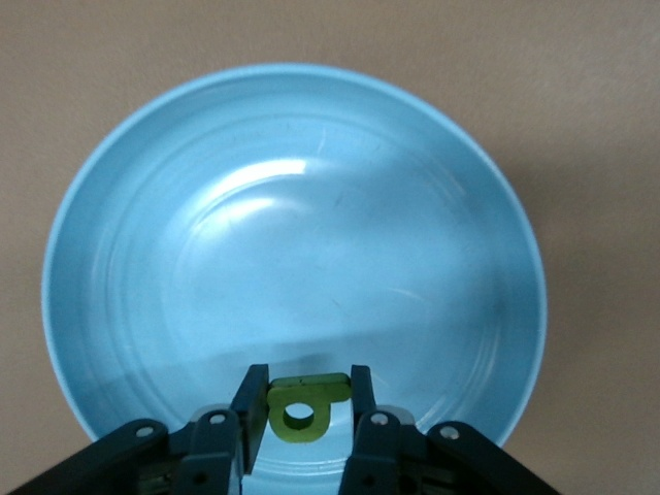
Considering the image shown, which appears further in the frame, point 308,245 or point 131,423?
point 308,245

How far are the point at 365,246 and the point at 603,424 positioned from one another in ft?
0.473

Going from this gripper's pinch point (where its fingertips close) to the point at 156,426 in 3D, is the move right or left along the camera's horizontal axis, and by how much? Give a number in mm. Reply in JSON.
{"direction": "left", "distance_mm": 40}

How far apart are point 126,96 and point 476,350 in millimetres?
185

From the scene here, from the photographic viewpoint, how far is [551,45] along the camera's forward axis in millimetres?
158

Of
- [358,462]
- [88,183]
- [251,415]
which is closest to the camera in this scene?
[358,462]

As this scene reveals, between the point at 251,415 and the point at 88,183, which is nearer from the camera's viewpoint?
the point at 251,415

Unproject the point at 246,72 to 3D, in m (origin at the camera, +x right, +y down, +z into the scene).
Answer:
(-0.030, -0.061, 0.136)

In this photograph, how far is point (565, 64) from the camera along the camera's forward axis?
15.9 centimetres

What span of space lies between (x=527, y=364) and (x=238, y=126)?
0.486 ft

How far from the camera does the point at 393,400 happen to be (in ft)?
0.604

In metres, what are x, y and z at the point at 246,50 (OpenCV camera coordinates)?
(-0.035, -0.082, 0.162)

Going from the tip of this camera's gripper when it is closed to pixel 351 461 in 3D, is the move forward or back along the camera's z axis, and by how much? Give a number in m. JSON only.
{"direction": "back", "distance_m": 0.072}

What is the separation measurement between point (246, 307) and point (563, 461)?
6.72 inches

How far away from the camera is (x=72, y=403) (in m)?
0.166

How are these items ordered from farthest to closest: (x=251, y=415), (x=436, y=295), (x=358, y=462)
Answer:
(x=436, y=295) → (x=251, y=415) → (x=358, y=462)

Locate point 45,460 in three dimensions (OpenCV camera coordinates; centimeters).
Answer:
(-14.8, 10.7, 20.4)

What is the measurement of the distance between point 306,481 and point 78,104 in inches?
7.77

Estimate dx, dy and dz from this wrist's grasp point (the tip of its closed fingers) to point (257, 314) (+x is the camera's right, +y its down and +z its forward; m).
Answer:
(-0.024, -0.034, 0.014)

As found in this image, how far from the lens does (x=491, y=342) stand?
0.554ft

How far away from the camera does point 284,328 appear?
18.0 cm

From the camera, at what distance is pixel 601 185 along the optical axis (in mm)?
168

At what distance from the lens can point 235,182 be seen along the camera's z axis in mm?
167

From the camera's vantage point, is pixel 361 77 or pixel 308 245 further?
pixel 308 245

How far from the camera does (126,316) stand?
17.7cm

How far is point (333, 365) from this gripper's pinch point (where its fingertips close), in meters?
0.023
